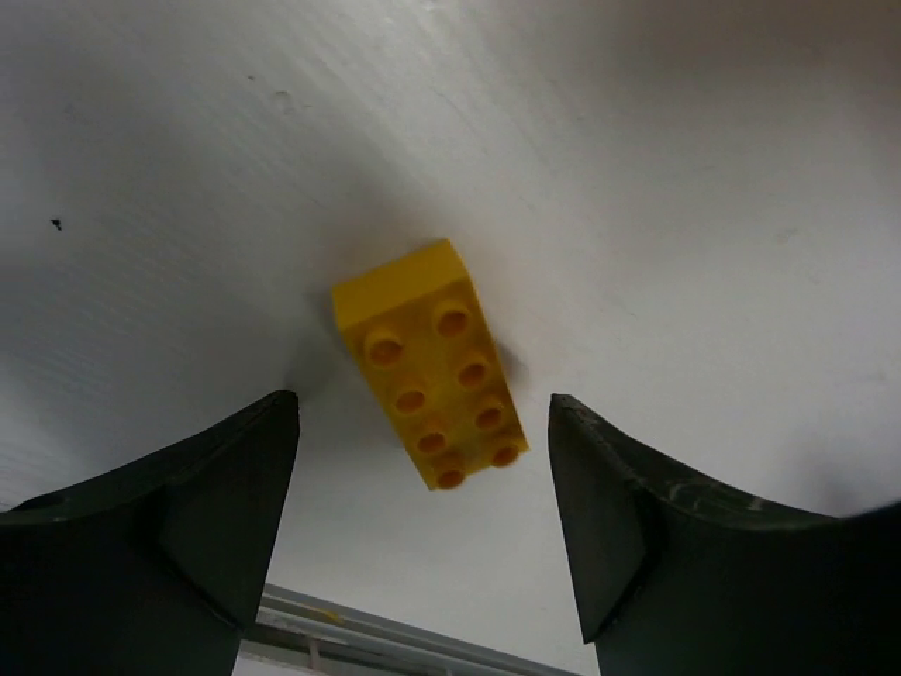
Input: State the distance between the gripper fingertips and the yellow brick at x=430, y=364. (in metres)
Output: 0.022
